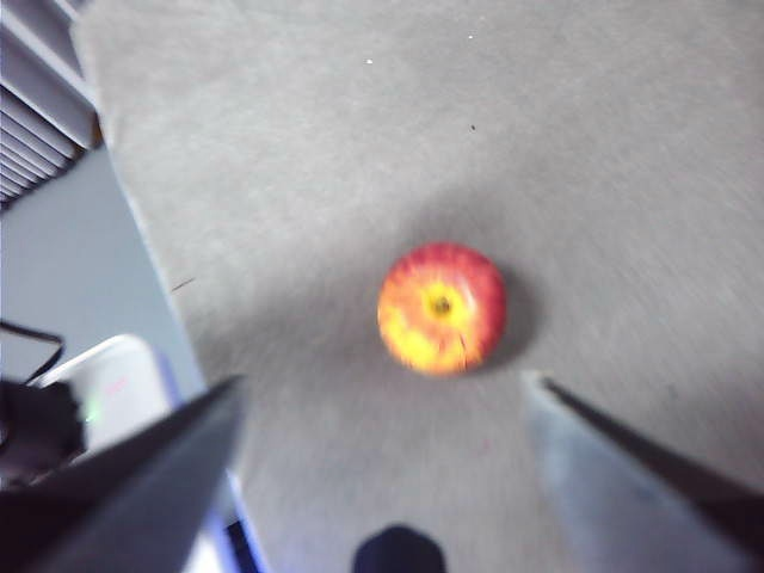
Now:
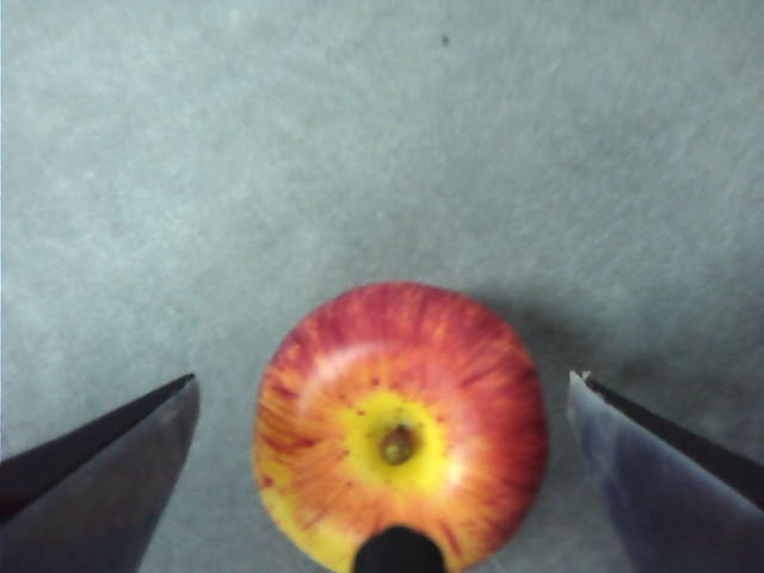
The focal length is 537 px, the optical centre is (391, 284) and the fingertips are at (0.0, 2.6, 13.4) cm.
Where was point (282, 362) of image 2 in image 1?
[396, 269]
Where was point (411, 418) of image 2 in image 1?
[448, 295]
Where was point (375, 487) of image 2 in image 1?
[433, 321]
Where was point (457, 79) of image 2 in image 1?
[478, 149]
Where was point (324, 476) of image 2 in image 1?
[412, 314]
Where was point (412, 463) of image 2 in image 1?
[447, 314]
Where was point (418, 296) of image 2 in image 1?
[454, 246]
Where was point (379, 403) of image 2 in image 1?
[436, 288]
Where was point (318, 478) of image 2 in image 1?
[410, 314]
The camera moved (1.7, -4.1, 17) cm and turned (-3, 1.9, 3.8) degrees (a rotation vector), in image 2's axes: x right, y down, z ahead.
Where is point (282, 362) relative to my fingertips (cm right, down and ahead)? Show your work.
Match in image 1: (396, 269)
Lens distortion: small
Corrected for the turn = (396, 269) rotated by (3, -1.9, -3.8) degrees = (376, 241)
Parallax in y = 241 - 362 = -121 px
Pixels from centre = 241 - 284 = -43 px
Depth = (focal length * move down - pixels from centre * move ahead) / parallax = (537 * (-4.1) - (-43) * 17) / (-121) = (-2201.7 - (-731)) / (-121) = -1470.7 / (-121) = 12.2 cm
Right of the camera = (x - centre x) * depth / focal length = (282 - 391) * 12.2 / 537 = -2.5 cm
Down from the camera = (y - centre y) * depth / focal length = (362 - 284) * 12.2 / 537 = 1.8 cm
Offset = (right, down, depth) - fingertips = (-2.5, 1.8, 12.2) - (0.0, 2.6, 13.4) = (-2.5, -0.8, -1.2) cm
Between the fingers? maybe
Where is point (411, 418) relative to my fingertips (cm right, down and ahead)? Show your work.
Match in image 1: (448, 295)
Lens distortion: small
Corrected for the turn = (448, 295) rotated by (3, -1.9, -3.8) degrees = (430, 264)
Parallax in y = 264 - 418 = -154 px
Pixels from centre = 264 - 284 = -20 px
Depth = (focal length * move down - pixels from centre * move ahead) / parallax = (537 * (-4.1) - (-20) * 17) / (-154) = (-2201.7 - (-340)) / (-154) = -1861.7 / (-154) = 12.1 cm
Right of the camera = (x - centre x) * depth / focal length = (411 - 391) * 12.1 / 537 = 0.5 cm
Down from the camera = (y - centre y) * depth / focal length = (418 - 284) * 12.1 / 537 = 3.0 cm
Offset = (right, down, depth) - fingertips = (0.5, 3.0, 12.1) - (0.0, 2.6, 13.4) = (0.5, 0.4, -1.3) cm
Between the fingers? yes
